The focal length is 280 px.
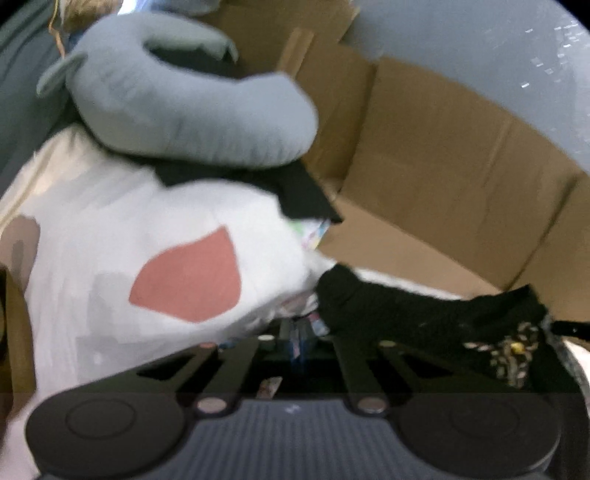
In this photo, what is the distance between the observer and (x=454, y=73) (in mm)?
253

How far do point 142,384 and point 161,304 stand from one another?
0.091 metres

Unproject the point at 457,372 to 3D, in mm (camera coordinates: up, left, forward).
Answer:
(-37, -53, 69)

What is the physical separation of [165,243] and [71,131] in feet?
0.651

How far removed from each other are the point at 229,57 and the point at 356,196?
28.3cm

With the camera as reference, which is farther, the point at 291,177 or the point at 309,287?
the point at 291,177

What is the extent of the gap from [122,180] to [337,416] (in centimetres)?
23.1

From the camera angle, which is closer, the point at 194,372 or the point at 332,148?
the point at 194,372

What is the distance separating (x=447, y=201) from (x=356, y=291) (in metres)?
0.236

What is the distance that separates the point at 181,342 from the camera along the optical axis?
14.3 centimetres

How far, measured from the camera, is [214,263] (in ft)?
0.577

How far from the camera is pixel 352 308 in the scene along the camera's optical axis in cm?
18.2

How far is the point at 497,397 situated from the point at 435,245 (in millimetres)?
353

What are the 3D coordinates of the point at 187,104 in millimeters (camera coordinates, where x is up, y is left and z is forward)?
(119, 81, 181)

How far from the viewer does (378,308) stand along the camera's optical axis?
7.22 inches

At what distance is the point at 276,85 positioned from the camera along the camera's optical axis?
0.870 feet

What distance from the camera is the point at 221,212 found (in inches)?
7.69

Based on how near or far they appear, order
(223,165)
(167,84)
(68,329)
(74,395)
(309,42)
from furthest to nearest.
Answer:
1. (309,42)
2. (223,165)
3. (167,84)
4. (68,329)
5. (74,395)

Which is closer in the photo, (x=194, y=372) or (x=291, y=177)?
(x=194, y=372)

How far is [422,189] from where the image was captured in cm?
33.5

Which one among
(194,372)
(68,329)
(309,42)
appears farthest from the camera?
(309,42)

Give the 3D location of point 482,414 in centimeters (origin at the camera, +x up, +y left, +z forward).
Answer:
(-3.9, -4.7, 4.6)

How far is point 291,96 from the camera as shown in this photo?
276mm
